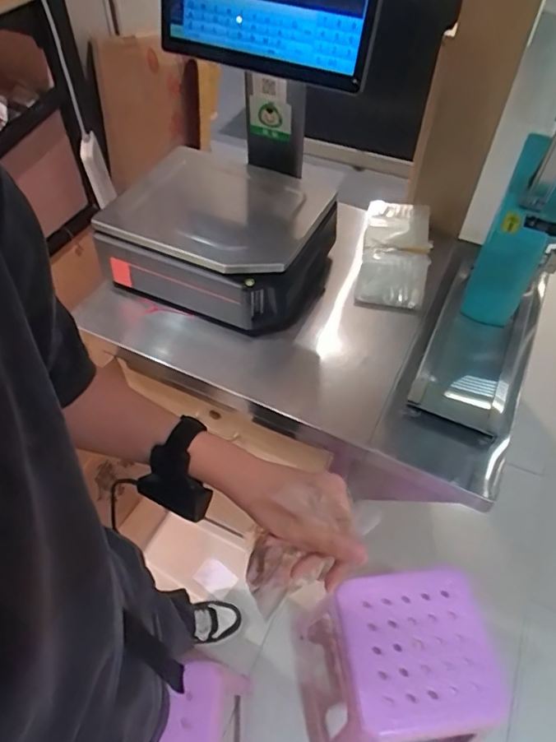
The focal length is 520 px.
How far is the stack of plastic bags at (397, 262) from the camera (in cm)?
110.4
